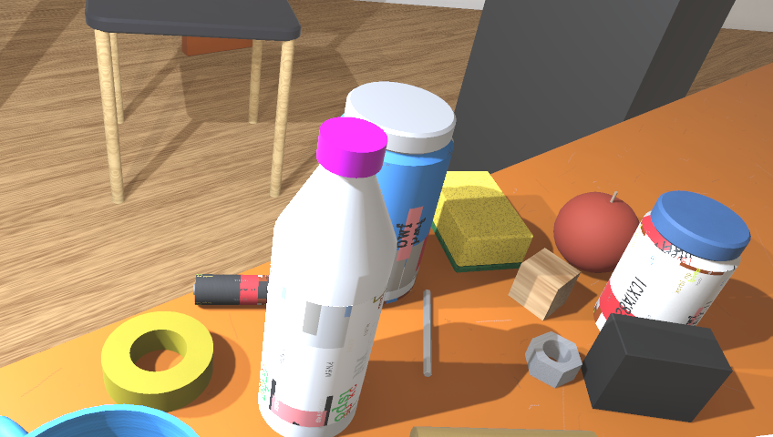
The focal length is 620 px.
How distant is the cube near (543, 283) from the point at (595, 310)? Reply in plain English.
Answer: 5.3 cm
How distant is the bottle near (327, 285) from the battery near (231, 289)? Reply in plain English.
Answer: 15.6 cm
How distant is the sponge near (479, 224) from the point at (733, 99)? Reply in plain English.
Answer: 66.4 cm
